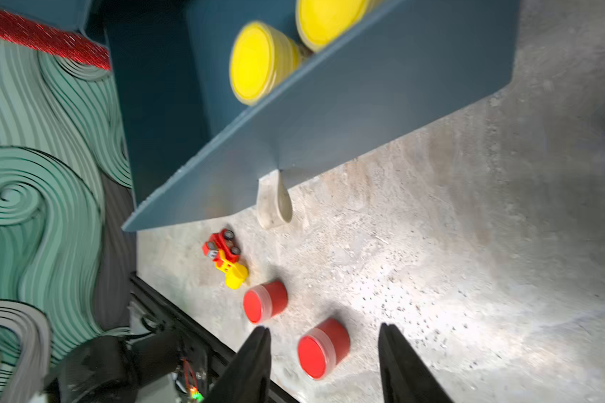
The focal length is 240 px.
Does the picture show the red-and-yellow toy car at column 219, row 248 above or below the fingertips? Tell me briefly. The red-and-yellow toy car at column 219, row 248 appears above the fingertips in the picture.
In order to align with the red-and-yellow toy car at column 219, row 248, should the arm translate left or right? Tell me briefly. Pretty sure it's left.
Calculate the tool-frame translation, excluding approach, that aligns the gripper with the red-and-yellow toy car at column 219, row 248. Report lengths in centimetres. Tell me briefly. Move 12.0 cm to the left and 9.0 cm down.
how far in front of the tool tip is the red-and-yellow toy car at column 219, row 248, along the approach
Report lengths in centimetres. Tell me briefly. It's 17.5 cm.
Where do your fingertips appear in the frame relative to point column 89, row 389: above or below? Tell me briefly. The fingertips appear above point column 89, row 389 in the frame.
